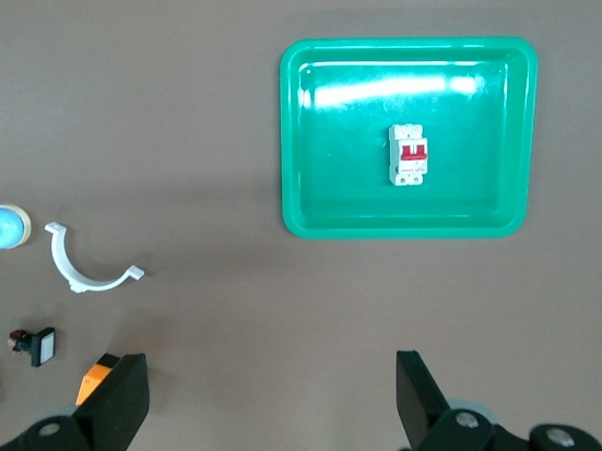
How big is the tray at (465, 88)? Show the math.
True size ≈ 33.1 cm
Opposite edges: (281, 137), (531, 137)
Size in the image = 531 − 281 = 250 px
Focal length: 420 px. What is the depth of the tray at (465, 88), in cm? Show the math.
Distance from the camera = focal length × true size / size in the image = 420 × 33.1 / 250 = 55.6 cm
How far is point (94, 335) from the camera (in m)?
0.651
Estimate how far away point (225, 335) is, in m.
0.645
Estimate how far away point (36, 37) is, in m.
0.571
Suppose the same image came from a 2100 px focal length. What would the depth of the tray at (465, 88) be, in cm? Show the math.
Distance from the camera = focal length × true size / size in the image = 2100 × 33.1 / 250 = 278.0 cm
